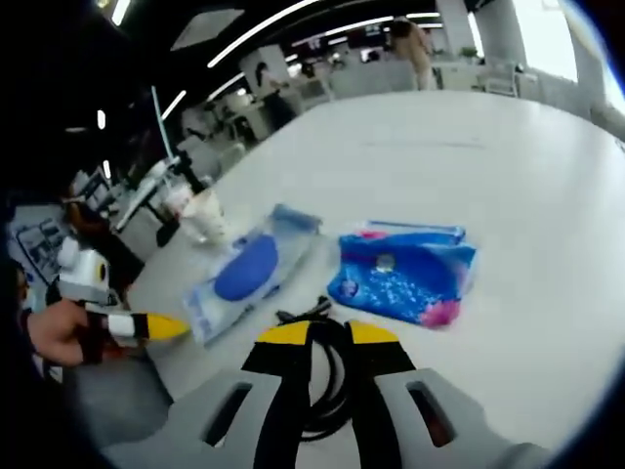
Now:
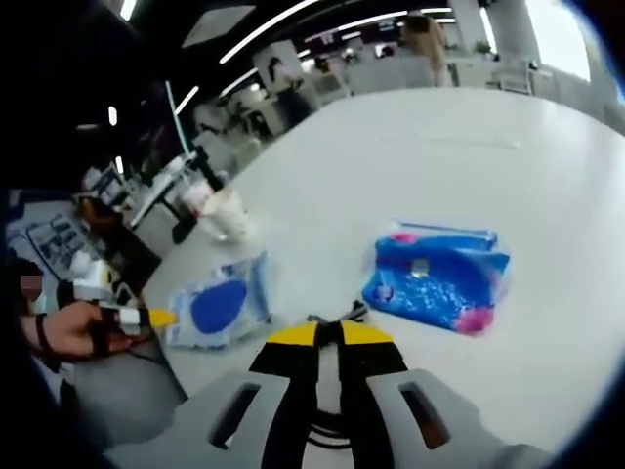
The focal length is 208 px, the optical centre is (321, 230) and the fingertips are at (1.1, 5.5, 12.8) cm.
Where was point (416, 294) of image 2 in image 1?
[381, 289]
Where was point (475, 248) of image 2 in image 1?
[442, 243]
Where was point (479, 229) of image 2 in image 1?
[449, 225]
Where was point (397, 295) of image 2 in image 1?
[362, 290]
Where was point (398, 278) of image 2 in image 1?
[363, 274]
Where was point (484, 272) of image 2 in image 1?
[451, 266]
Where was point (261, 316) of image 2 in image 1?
[233, 314]
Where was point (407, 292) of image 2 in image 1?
[372, 287]
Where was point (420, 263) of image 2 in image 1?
[385, 258]
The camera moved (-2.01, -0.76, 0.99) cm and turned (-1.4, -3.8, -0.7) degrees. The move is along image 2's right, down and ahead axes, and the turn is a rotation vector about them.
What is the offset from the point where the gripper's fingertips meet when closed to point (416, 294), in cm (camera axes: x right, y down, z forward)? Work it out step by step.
Same point in image 1: (381, 289)
Lens distortion: too large to triangulate
Estimated depth ≈ 16.9 cm
Right of the camera ≈ 8.7 cm
Down from the camera ≈ 5.9 cm
Offset = (right, down, depth) - fingertips = (8.7, 5.9, 16.9) - (1.1, 5.5, 12.8) = (7.6, 0.4, 4.1) cm
Between the fingers? no
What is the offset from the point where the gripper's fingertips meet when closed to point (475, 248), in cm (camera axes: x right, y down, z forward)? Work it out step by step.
Same point in image 1: (442, 243)
Lens distortion: too large to triangulate
Estimated depth ≈ 16.3 cm
Right of the camera ≈ 15.2 cm
Down from the camera ≈ 1.8 cm
Offset = (right, down, depth) - fingertips = (15.2, 1.8, 16.3) - (1.1, 5.5, 12.8) = (14.1, -3.7, 3.5) cm
Between the fingers? no
